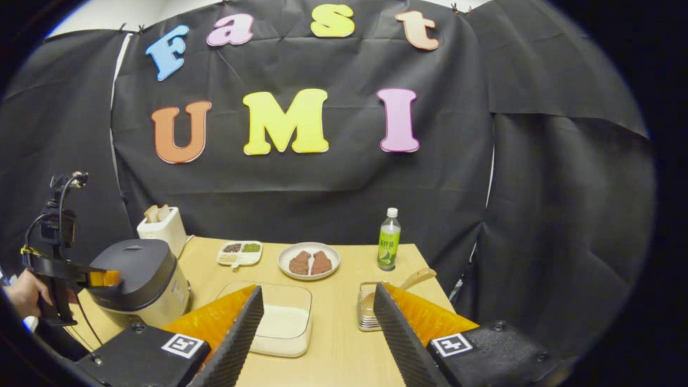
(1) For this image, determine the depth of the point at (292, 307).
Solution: Approximately 0.492 m.
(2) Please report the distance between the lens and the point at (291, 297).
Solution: Approximately 0.531 m.
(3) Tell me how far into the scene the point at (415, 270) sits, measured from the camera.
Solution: Approximately 0.678 m.
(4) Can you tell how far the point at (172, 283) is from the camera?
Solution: Approximately 0.350 m.
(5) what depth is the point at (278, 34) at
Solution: Approximately 0.748 m.
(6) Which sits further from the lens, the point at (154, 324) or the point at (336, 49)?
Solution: The point at (336, 49).
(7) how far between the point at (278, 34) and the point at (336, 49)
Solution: Approximately 0.280 m.
